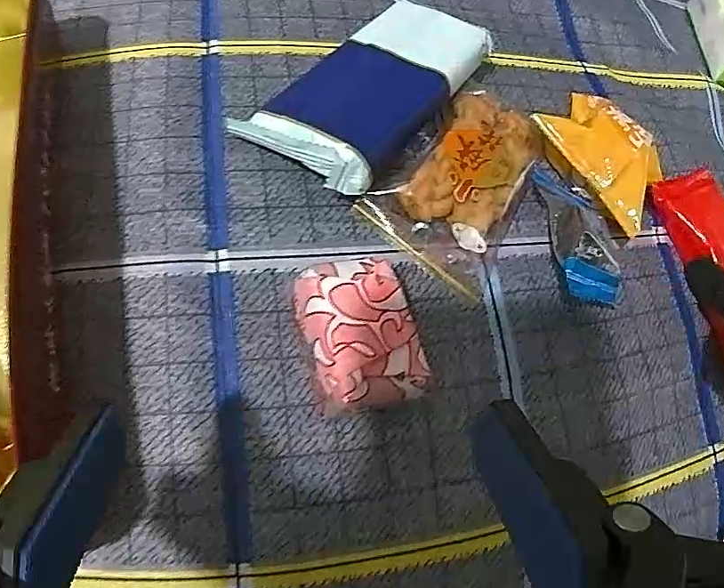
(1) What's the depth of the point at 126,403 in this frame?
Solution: I'd estimate 6.6 inches.
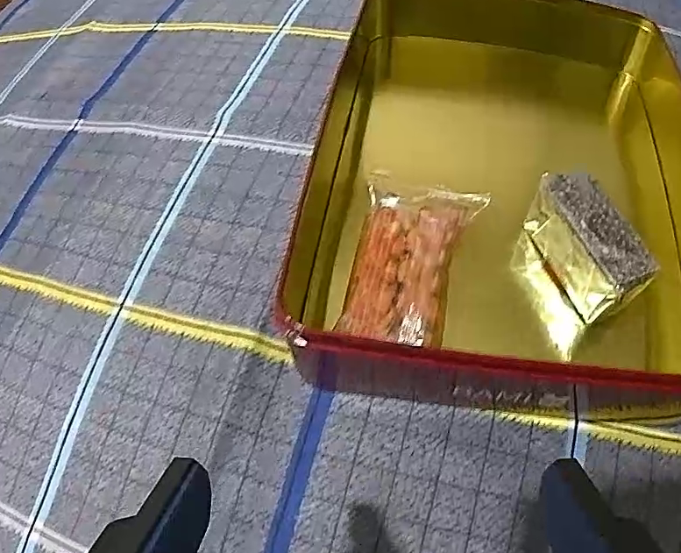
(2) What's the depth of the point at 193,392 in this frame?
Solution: I'd estimate 8.4 inches.
